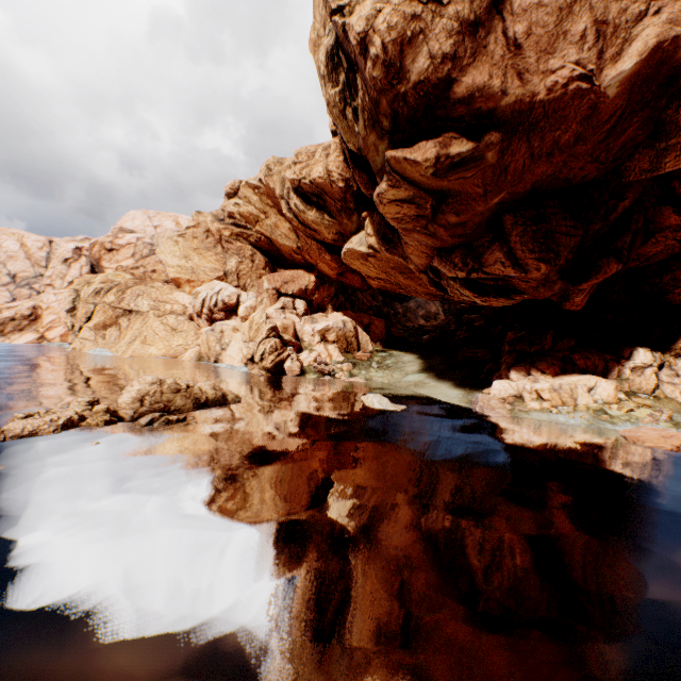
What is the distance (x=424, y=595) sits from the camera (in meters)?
9.06

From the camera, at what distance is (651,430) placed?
2600 centimetres

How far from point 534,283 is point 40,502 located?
35.9 metres

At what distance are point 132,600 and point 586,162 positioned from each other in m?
32.8

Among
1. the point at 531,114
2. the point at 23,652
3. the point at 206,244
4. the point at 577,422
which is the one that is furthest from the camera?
the point at 206,244

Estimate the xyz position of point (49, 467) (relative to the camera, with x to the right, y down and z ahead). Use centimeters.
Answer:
(-1289, 563, 1509)

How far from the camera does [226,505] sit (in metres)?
12.8

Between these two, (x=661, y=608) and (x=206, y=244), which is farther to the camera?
(x=206, y=244)

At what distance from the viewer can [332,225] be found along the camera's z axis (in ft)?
150

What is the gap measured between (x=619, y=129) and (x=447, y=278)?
1655cm

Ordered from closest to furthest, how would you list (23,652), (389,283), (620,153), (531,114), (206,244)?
(23,652)
(531,114)
(620,153)
(389,283)
(206,244)

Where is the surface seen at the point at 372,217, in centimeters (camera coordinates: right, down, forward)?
(390, -1478, 4094)

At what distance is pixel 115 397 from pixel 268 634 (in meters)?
26.8

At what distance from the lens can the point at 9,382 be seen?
31.3 metres

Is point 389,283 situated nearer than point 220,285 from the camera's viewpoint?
Yes

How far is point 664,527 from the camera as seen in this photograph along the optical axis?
518 inches

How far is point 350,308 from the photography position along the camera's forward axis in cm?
6384

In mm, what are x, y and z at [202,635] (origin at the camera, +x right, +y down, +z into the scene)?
(-3043, 6521, 7520)

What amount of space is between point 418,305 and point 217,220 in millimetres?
44460

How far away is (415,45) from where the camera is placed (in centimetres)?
2011

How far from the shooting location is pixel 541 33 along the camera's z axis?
61.1ft

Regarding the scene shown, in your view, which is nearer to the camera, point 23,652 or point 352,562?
point 23,652

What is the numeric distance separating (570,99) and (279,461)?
25.6m
